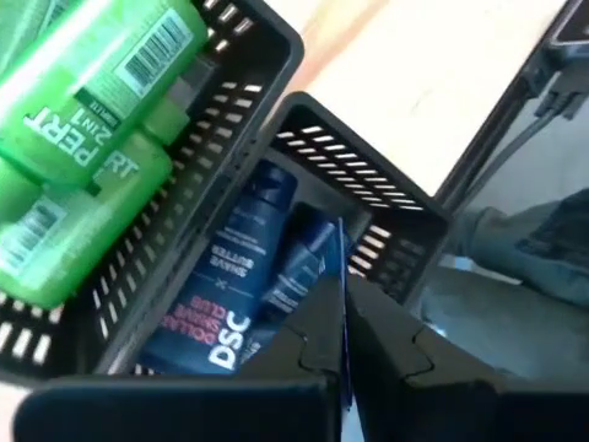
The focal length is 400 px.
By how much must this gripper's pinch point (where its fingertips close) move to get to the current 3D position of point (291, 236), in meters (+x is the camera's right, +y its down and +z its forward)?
(-0.013, -0.012, 0.102)

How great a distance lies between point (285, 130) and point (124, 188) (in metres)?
0.075

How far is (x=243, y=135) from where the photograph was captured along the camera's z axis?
0.152 metres

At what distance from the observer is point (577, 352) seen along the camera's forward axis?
1.713 ft

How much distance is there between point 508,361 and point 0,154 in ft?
2.136

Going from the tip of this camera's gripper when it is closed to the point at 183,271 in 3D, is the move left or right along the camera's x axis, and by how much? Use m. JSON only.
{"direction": "left", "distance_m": 0.057}

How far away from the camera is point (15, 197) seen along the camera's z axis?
13.2cm

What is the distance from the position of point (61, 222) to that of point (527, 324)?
626 mm

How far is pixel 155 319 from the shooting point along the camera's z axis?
162 millimetres

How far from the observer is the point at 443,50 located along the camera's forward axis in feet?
0.820

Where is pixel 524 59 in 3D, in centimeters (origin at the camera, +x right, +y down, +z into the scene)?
(16.5, -11.6, 28.1)

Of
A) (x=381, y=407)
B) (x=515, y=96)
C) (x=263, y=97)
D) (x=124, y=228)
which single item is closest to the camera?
(x=381, y=407)

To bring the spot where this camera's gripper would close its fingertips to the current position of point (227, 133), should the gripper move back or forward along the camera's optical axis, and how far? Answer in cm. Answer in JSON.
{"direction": "forward", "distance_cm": 5.0}

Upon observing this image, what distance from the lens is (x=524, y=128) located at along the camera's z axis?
278mm

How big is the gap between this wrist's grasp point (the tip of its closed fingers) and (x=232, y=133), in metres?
0.080

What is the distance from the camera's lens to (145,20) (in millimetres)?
140

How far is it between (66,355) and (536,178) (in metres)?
1.595

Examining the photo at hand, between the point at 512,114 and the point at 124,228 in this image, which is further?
the point at 512,114

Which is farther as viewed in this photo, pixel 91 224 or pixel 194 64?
pixel 194 64

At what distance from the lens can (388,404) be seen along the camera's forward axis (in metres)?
0.063

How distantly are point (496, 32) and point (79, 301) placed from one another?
29.8cm

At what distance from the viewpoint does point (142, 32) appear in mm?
140

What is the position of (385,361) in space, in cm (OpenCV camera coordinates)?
(1.5, 2.2, 6.3)

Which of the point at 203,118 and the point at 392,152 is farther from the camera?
the point at 392,152

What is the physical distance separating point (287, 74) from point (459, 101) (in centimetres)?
16.4

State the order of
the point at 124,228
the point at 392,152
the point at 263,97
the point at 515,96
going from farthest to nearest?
1. the point at 515,96
2. the point at 392,152
3. the point at 124,228
4. the point at 263,97

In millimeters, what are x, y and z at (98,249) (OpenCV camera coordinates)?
(-83, 12, 168)
